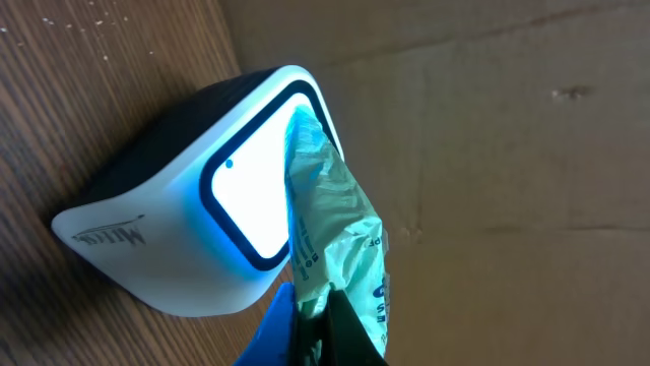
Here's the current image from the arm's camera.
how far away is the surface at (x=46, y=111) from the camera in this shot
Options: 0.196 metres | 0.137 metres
0.137 metres
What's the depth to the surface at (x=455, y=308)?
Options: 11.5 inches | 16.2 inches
11.5 inches
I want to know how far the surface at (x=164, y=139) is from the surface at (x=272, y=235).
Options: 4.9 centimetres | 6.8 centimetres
6.8 centimetres
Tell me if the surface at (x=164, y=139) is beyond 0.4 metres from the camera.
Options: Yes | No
No
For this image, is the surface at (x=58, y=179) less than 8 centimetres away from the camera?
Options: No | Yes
No
